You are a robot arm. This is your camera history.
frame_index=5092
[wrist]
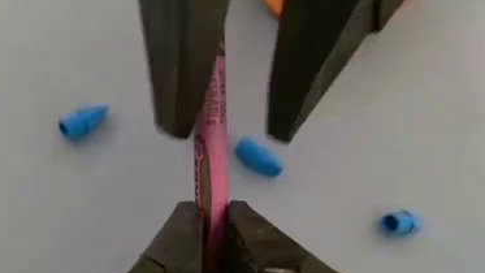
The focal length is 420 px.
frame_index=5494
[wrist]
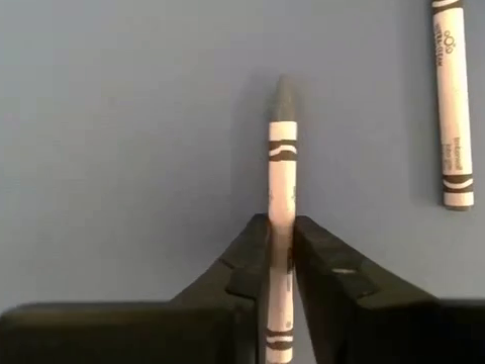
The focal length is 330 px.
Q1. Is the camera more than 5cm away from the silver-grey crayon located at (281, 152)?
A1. Yep

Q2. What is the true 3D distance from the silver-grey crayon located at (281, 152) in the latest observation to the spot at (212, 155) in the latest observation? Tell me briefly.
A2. Somewhere around 2.0cm.

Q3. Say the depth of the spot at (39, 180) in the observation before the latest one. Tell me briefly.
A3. Maybe 17.7cm.

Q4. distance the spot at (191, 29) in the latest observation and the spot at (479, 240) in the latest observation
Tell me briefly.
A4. Roughly 11.8cm in a straight line.

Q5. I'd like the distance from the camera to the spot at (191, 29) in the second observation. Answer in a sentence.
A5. I'd estimate 9.1cm.

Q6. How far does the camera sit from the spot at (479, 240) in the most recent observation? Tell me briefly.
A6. About 11.4cm.

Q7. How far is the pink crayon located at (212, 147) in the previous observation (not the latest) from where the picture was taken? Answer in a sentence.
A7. It's roughly 10.6cm from the lens.

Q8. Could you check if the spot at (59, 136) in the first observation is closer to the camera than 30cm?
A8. Yep

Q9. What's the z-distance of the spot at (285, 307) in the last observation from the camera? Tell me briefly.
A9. 9.9cm.

